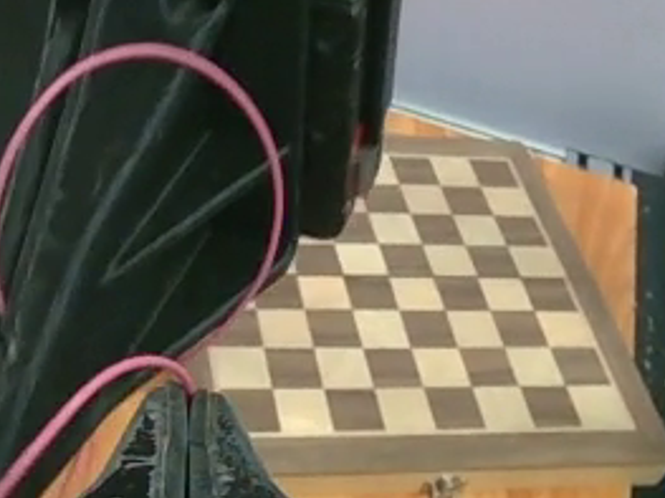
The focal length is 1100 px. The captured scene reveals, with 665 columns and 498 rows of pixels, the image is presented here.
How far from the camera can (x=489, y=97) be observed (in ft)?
3.163

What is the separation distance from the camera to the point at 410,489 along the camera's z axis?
0.630 m

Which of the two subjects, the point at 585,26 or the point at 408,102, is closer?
the point at 585,26

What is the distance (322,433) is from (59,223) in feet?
1.568

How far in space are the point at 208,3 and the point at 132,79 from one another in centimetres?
1.5

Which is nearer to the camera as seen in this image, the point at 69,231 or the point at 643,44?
the point at 69,231

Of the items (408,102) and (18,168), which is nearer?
(18,168)

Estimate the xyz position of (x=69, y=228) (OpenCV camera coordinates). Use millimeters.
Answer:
(-37, -3, 152)

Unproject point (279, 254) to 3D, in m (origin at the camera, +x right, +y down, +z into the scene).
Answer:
(-0.010, 0.001, 0.198)

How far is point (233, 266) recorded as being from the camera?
0.190 meters

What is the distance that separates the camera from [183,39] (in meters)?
0.153

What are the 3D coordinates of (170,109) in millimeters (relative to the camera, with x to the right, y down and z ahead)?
(-23, -20, 154)

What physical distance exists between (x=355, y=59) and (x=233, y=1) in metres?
0.033

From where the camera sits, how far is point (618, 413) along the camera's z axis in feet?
2.236

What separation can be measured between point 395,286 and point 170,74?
56.5 cm

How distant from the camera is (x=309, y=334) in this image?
0.666m

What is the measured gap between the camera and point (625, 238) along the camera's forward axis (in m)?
0.840

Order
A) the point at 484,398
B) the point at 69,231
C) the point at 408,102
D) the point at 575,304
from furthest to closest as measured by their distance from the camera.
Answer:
the point at 408,102
the point at 575,304
the point at 484,398
the point at 69,231

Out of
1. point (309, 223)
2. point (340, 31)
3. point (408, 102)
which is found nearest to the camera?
point (340, 31)

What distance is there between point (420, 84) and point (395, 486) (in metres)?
0.442

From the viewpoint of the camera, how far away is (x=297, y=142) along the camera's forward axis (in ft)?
0.614

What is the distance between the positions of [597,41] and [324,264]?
1.129ft

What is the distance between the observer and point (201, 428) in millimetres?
123
